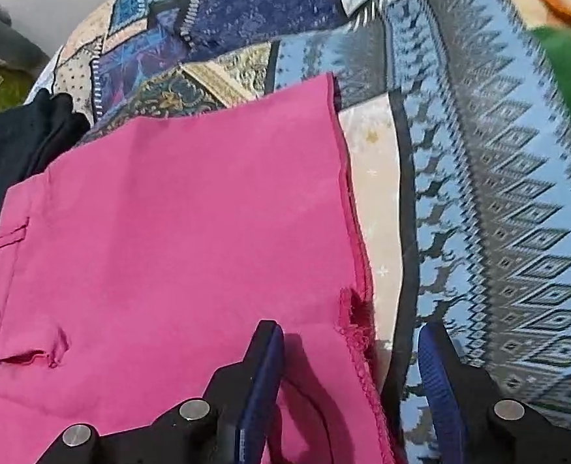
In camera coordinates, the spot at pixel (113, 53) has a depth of 52.6 cm.
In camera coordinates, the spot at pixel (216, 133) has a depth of 25.2 cm.
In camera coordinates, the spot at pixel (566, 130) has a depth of 14.8 cm.
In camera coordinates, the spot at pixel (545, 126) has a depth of 15.3 cm.
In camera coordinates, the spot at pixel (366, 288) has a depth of 16.0 cm.
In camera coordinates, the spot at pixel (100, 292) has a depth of 21.4 cm.
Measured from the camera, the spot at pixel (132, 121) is 28.0 cm away.
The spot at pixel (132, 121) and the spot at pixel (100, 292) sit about 13.3 cm from each other.
